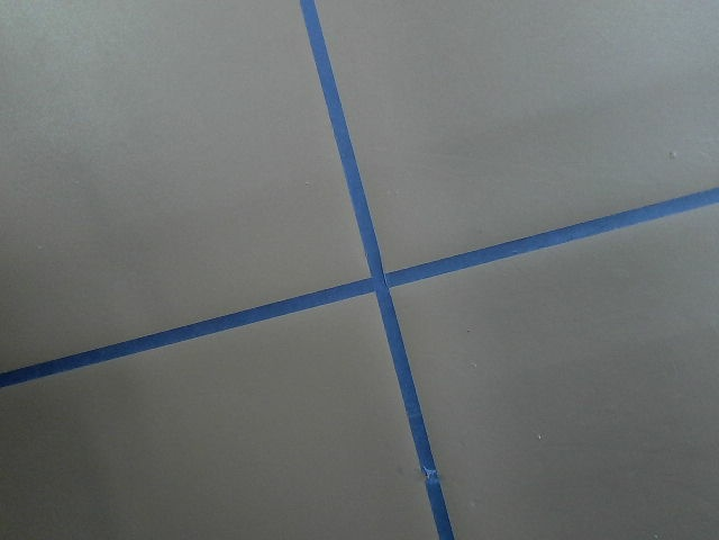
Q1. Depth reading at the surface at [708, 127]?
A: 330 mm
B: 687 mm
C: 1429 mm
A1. A

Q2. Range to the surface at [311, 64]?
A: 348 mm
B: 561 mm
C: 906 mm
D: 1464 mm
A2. A

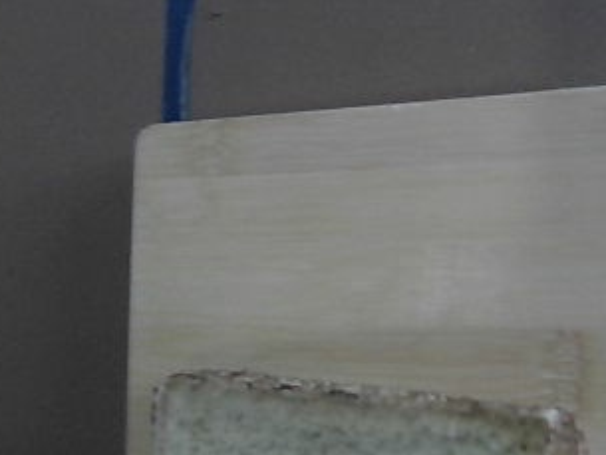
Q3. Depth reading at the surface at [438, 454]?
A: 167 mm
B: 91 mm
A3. A

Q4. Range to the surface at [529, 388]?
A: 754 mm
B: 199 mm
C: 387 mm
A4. B

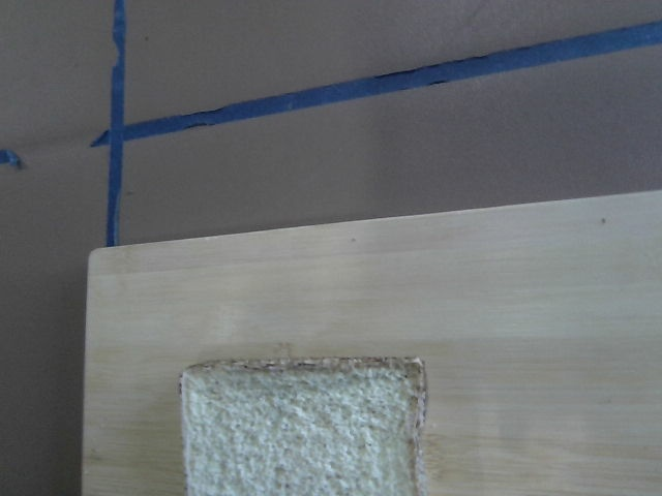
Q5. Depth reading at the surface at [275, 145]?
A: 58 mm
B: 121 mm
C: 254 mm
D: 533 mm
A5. C

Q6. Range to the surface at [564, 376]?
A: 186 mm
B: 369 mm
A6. A

